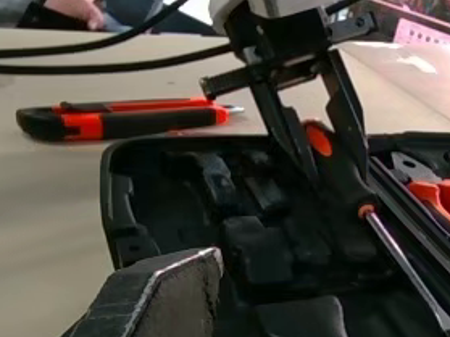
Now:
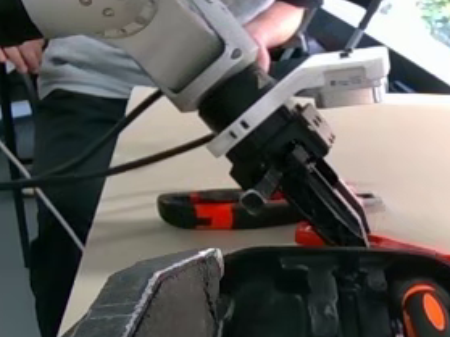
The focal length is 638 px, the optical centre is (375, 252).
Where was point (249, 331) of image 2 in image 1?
[149, 210]
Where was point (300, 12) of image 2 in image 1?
out of view
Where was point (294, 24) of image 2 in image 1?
out of view
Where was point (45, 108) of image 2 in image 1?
out of view
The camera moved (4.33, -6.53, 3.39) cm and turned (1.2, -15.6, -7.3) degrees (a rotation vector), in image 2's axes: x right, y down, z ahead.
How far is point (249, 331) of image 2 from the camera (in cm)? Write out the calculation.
In image 1: (149, 210)
Lens distortion: small
With the camera's turn undone = (149, 210) rotated by (-1.2, 15.6, 7.3) degrees = (337, 209)
Parallax in y = 209 − 331 = -122 px
Pixels from centre = 209 − 252 = -43 px
Depth = (focal length × move down − pixels from centre × move ahead) ÷ parallax = (638 × (-6.53) − (-43) × 3.39) ÷ (-122) = (-4166.14 − (-145.77)) ÷ (-122) = -4020.37 ÷ (-122) = 33.0 cm
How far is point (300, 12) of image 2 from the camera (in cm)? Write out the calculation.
In image 1: out of view, so can't triangulate
Depth by eye ≈ 120.7 cm
